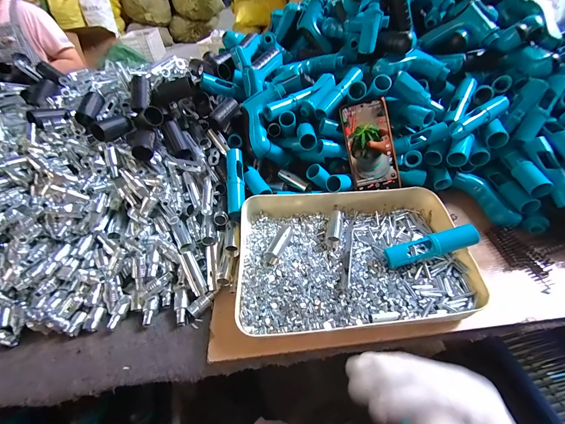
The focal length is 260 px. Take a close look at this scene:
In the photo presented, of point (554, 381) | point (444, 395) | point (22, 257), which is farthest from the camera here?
point (554, 381)

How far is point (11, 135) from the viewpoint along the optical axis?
1.699ft

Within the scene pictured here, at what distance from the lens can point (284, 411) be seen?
23.68 inches

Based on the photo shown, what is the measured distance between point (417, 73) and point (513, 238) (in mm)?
344

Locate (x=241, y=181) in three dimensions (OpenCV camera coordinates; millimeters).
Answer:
(-73, -53, 456)

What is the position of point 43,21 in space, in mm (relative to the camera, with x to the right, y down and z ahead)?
(-1106, -882, 1211)

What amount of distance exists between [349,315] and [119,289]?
36.5 centimetres

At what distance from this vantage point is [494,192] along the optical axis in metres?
0.47

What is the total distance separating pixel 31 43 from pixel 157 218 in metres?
1.44

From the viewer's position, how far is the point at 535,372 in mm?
500

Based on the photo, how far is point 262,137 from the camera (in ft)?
1.55

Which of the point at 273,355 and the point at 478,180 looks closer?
the point at 273,355

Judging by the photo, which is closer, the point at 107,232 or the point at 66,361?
the point at 66,361

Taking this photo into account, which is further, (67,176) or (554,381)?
(554,381)

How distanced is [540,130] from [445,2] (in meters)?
0.30

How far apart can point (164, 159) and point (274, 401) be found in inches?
23.09

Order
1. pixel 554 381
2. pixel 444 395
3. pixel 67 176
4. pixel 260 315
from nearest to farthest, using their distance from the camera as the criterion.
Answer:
1. pixel 444 395
2. pixel 260 315
3. pixel 67 176
4. pixel 554 381

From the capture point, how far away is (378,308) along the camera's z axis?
1.106ft

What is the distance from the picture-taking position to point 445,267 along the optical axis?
37.5 centimetres

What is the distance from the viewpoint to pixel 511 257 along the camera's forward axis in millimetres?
407

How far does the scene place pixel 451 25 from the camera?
0.49 meters

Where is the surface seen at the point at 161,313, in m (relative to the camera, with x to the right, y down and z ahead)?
(-0.188, 0.158, 0.406)

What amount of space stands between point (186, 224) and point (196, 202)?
0.139 feet
